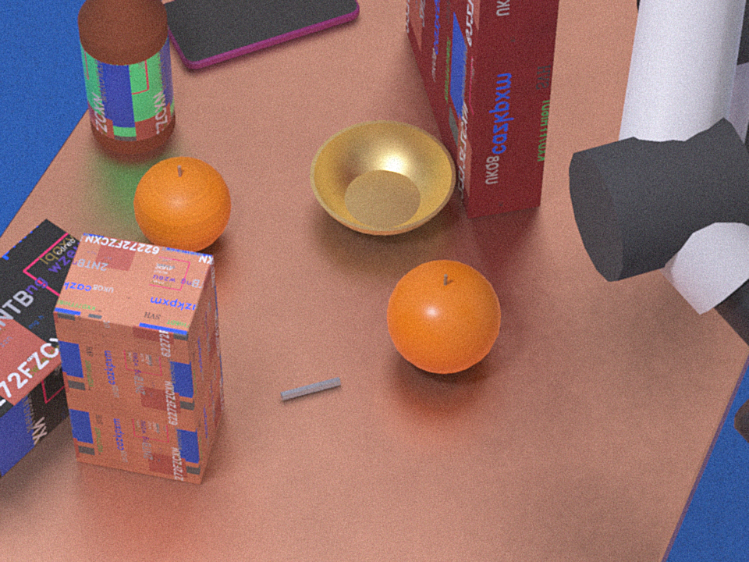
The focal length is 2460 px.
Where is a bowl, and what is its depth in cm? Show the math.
Location: (382, 176)
Endpoints: (310, 177), (455, 177)
Span in pixels = 455 − 310 = 145 px
Physical span ≈ 10.8 cm
Distance from the camera = focal length × physical span ÷ span in pixels = 2460 × 10.8 ÷ 145 = 183.2 cm
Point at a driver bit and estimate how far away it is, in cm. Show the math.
Location: (310, 389)
Endpoints: (280, 396), (340, 381)
Span in pixels = √((340 − 280)² + (396 − 381)²) = 62 px
Physical span ≈ 4.4 cm
Distance from the camera = focal length × physical span ÷ span in pixels = 2460 × 4.4 ÷ 62 = 174.6 cm
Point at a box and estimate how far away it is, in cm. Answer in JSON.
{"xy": [141, 357], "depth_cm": 159.0}
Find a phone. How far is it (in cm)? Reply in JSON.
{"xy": [246, 25], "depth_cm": 195.5}
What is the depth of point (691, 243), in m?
1.526
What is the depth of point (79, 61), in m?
2.925
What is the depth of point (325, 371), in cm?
175.6
